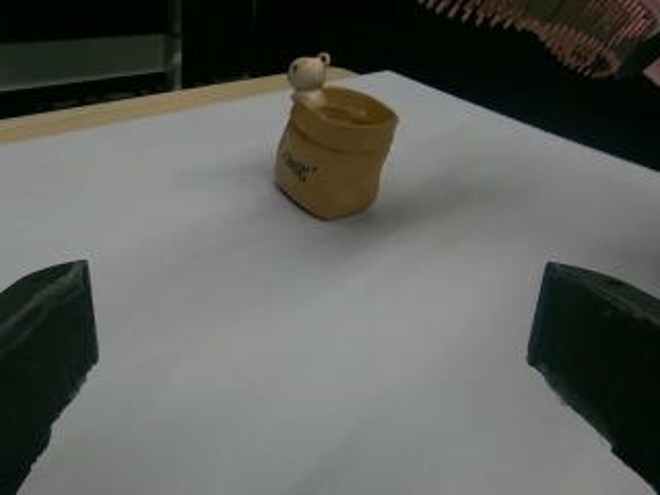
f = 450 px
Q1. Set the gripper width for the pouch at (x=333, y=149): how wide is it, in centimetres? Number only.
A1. 8

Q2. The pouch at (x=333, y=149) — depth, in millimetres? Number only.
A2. 306

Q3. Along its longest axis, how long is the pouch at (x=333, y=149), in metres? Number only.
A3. 0.11

